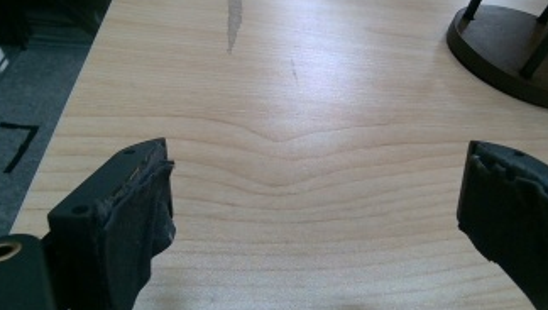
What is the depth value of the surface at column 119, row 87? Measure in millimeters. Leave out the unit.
175
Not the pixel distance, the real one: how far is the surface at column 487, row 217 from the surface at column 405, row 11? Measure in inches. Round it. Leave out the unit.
9
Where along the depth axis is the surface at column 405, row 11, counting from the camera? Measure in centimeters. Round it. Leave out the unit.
27
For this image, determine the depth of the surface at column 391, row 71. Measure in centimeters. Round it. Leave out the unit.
22
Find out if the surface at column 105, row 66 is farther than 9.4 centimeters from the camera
Yes
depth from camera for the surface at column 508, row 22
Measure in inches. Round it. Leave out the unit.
10
